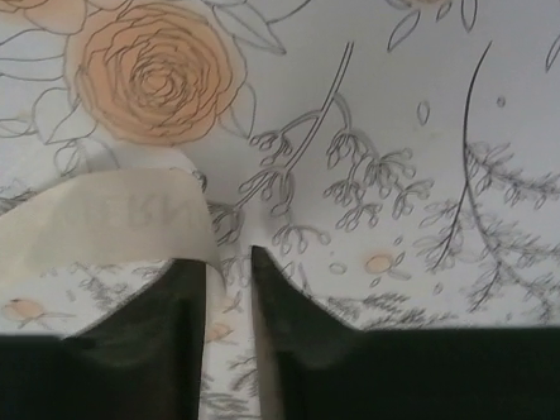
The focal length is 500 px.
Let me know the depth of the cream ribbon. Use mm.
Around 147 millimeters.
Let me know the depth of the rose at (153, 71). Use mm.
Around 118 millimeters.
What's the rose at (153, 71)'s width? Use mm.
About 38 millimeters.
distance the cream ribbon at (128, 214) and the rose at (153, 71)
Use mm.
approx 47 millimeters
